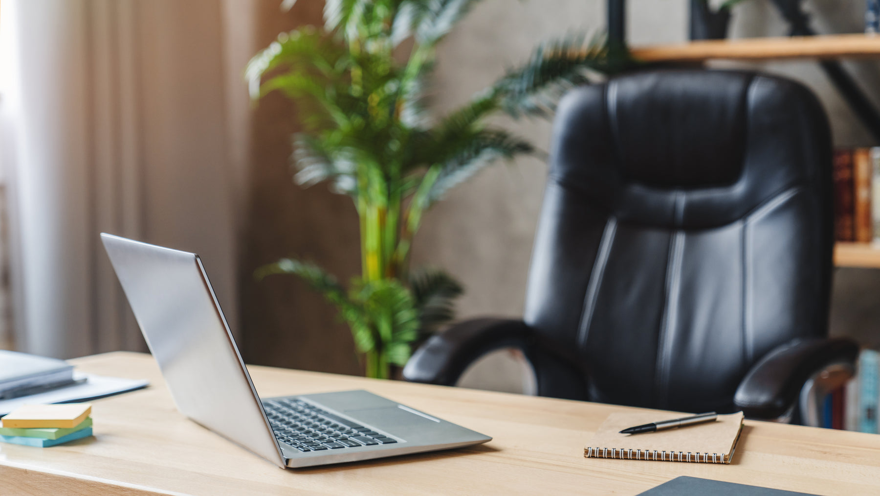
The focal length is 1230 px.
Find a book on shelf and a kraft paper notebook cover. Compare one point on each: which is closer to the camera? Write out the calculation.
Book on shelf: pixel (844, 196), depth ≈ 246.2 cm
Kraft paper notebook cover: pixel (666, 441), depth ≈ 125.6 cm
Depths: 125.6 < 246.2
Answer: kraft paper notebook cover
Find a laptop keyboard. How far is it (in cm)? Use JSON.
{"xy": [318, 427], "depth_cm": 131.0}
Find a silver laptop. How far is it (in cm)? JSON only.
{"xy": [231, 387], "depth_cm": 120.5}
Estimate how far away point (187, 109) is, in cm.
286.7
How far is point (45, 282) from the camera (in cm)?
250.1
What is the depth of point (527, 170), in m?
3.180
